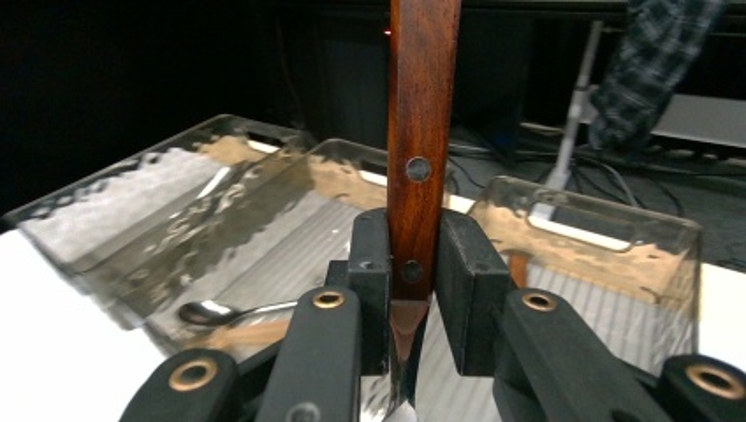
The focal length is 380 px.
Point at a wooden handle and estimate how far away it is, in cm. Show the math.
Pixel: (423, 20)
Opposite edges: (387, 149), (445, 150)
Apparent size = √((445 - 387)² + (150 - 149)²) = 58 px
Real size ≈ 1.2 cm
Distance = focal length × real size / apparent size = 380 × 1.2 / 58 = 7.9 cm
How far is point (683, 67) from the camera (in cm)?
74.9
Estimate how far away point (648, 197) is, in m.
1.45
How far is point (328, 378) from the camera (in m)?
0.05
